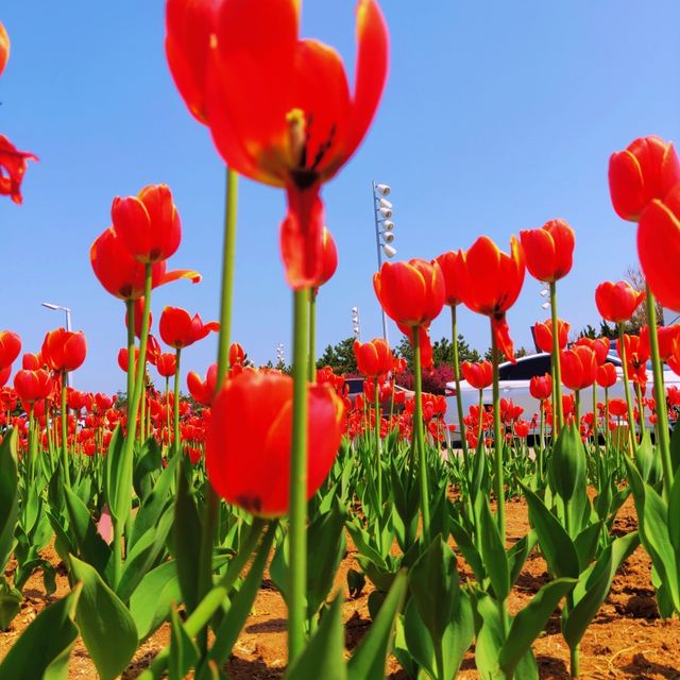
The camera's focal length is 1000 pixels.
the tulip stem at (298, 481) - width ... 0.007 m
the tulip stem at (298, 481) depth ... 0.529 m
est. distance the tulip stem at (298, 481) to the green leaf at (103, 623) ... 0.462 m
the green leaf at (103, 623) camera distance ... 0.908 m
